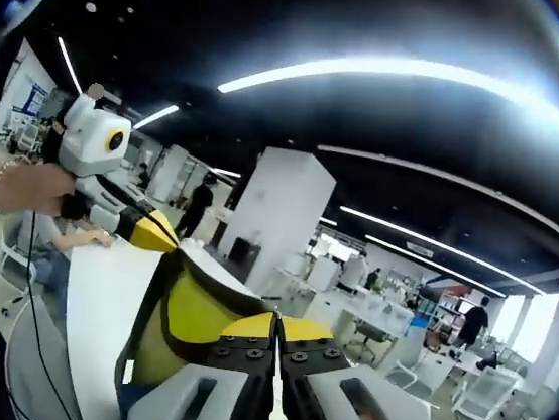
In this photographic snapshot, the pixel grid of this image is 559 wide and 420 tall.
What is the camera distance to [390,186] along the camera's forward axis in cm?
337.9

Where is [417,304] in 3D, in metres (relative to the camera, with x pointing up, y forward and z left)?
(-2.383, 4.298, -3.585)

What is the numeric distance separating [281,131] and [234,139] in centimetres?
143.7

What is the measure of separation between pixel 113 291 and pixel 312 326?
87.5 centimetres

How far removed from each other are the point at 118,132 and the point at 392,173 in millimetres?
3468

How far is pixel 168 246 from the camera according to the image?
0.636 ft

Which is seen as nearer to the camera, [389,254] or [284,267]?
[284,267]

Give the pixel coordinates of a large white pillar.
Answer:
[276, 222]

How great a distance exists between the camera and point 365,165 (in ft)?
10.465

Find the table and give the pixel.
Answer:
(95, 293)

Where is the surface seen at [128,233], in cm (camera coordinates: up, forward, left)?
(-2.1, 17.1, 14.8)

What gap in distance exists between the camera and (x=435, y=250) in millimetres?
4596

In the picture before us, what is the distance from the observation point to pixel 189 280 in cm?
17.8

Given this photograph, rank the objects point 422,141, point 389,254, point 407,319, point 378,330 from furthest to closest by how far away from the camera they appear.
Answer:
point 389,254 → point 378,330 → point 422,141 → point 407,319

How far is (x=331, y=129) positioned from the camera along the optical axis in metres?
2.812

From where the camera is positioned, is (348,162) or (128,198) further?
(348,162)

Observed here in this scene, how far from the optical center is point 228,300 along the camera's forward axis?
14.7 centimetres

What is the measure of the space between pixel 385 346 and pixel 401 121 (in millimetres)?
3276

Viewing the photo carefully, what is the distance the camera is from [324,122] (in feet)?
8.985
